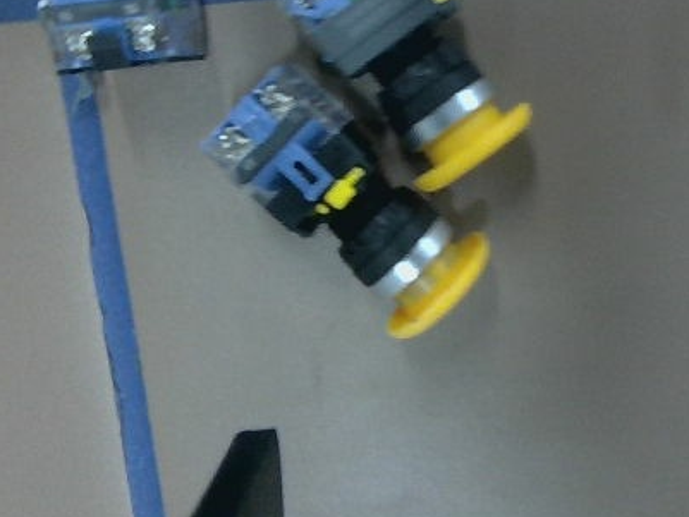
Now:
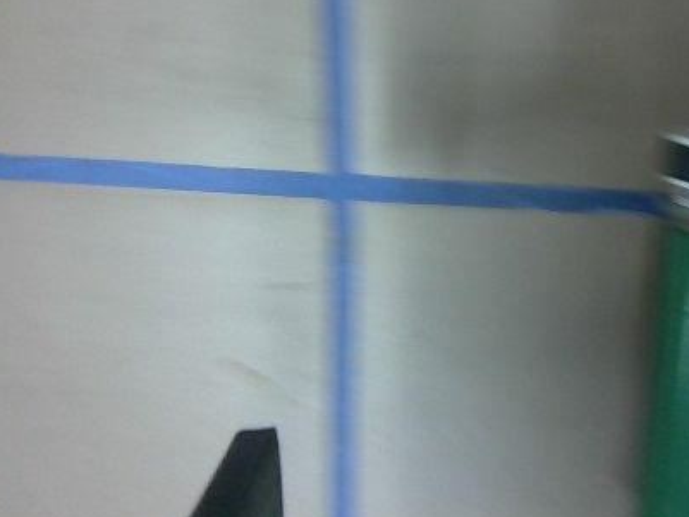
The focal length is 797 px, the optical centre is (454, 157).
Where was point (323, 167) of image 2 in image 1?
out of view
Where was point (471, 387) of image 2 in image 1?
out of view
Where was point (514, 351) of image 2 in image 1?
out of view
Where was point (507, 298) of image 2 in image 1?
out of view
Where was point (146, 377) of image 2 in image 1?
out of view
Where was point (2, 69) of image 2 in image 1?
out of view
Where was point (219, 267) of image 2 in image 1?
out of view
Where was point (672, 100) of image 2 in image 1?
out of view
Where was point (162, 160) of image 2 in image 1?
out of view
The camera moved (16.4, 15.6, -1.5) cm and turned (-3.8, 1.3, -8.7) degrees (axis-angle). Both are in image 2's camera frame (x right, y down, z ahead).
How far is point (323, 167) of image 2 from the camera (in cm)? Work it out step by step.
Match in image 1: out of view, so can't triangulate
Depth ≈ 29.4 cm
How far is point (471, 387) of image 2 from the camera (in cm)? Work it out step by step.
Match in image 1: out of view, so can't triangulate
Depth ≈ 31.1 cm
